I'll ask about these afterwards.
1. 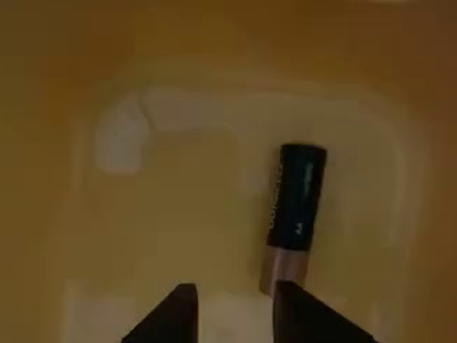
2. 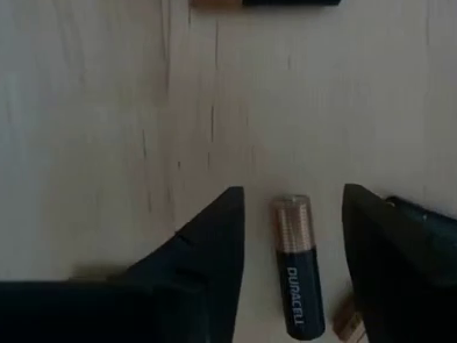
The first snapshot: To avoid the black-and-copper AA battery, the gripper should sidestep left.
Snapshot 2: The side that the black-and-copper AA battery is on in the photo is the right.
